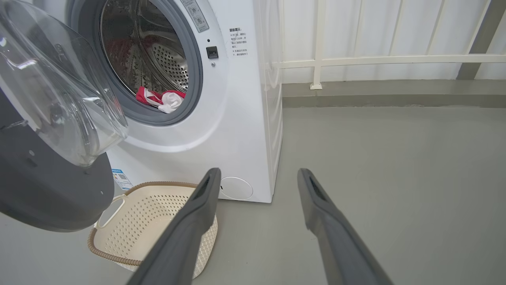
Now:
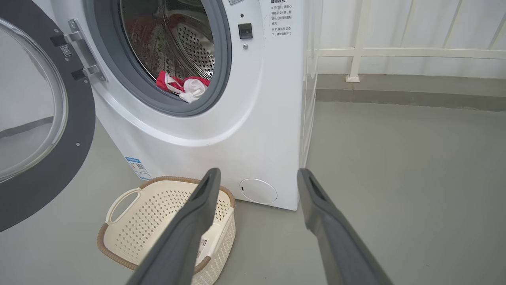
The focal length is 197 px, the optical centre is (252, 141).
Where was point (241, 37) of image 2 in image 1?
[209, 57]
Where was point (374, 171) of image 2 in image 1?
[336, 165]
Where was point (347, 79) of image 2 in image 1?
[311, 87]
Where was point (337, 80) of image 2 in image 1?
[302, 88]
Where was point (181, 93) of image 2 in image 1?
[159, 105]
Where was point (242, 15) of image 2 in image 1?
[208, 40]
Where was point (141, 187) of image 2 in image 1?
[126, 193]
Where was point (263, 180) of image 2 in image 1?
[238, 177]
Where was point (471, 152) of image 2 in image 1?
[415, 142]
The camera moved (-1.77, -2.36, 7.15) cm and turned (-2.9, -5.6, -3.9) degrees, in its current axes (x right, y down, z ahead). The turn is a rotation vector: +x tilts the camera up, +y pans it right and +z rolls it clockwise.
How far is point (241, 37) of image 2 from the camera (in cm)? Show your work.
In image 1: (209, 57)
Lens distortion: small
Corrected for the turn = (209, 57) rotated by (2.9, 5.6, 3.9) degrees = (234, 44)
Disparity in x = 234 − 241 = -7 px, too small to triangulate
Depth ≈ 31.5 cm
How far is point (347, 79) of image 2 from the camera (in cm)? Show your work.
In image 1: (311, 87)
Lens distortion: small
Corrected for the turn = (311, 87) rotated by (2.9, 5.6, 3.9) degrees = (338, 79)
Disparity in x = 338 − 347 = -9 px, too small to triangulate
Depth ≈ 103.3 cm
